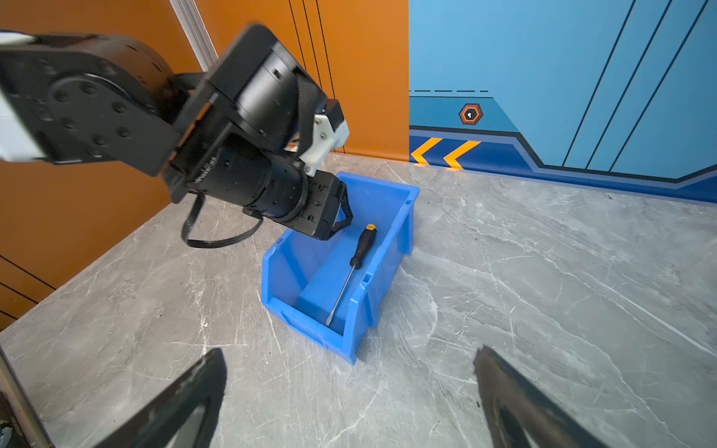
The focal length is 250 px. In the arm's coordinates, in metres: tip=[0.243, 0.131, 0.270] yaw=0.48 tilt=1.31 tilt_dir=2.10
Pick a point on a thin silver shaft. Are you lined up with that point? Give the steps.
Thin silver shaft: pixel (352, 268)
Where the gripper would land, going straight down: below the image
Offset right in the image: about -0.036 m
Offset up in the image: about 0.230 m
Image right, in the arm's axes = (cos(yaw), sin(yaw)) = (cos(0.48), sin(0.48)) = (0.887, 0.462)
Image up, in the arm's axes = (-sin(yaw), cos(yaw)) = (-0.462, 0.887)
Move = offset right * image right + offset up * image up = -0.036 * (0.887, 0.462) + 0.230 * (-0.462, 0.887) = (-0.138, 0.187) m
Target = tip + move = (0.243, 0.131) + (-0.138, 0.187) = (0.105, 0.318) m
Length of the move = sqrt((-0.138)^2 + 0.187^2) = 0.232 m
Lined up (within 0.02 m)? 0.232 >= 0.02, so no
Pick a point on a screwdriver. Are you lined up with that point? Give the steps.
Screwdriver: pixel (367, 238)
Where the gripper would land, going straight down: below the image
Offset right in the image: about -0.006 m
Offset up in the image: about 0.272 m
Image right, in the arm's axes = (cos(yaw), sin(yaw)) = (cos(0.48), sin(0.48)) = (0.887, 0.462)
Image up, in the arm's axes = (-sin(yaw), cos(yaw)) = (-0.462, 0.887)
Move = offset right * image right + offset up * image up = -0.006 * (0.887, 0.462) + 0.272 * (-0.462, 0.887) = (-0.131, 0.238) m
Target = tip + move = (0.243, 0.131) + (-0.131, 0.238) = (0.112, 0.369) m
Length of the move = sqrt((-0.131)^2 + 0.238^2) = 0.272 m
Lined up (within 0.02 m)? 0.272 >= 0.02, so no
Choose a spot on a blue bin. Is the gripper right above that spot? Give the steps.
Blue bin: pixel (304, 268)
Where the gripper would land, going straight down: below the image
Offset right in the image: about -0.112 m
Offset up in the image: about 0.220 m
Image right, in the arm's axes = (cos(yaw), sin(yaw)) = (cos(0.48), sin(0.48)) = (0.887, 0.462)
Image up, in the arm's axes = (-sin(yaw), cos(yaw)) = (-0.462, 0.887)
Move = offset right * image right + offset up * image up = -0.112 * (0.887, 0.462) + 0.220 * (-0.462, 0.887) = (-0.201, 0.143) m
Target = tip + move = (0.243, 0.131) + (-0.201, 0.143) = (0.042, 0.274) m
Length of the move = sqrt((-0.201)^2 + 0.143^2) = 0.247 m
Lined up (within 0.02 m)? 0.247 >= 0.02, so no
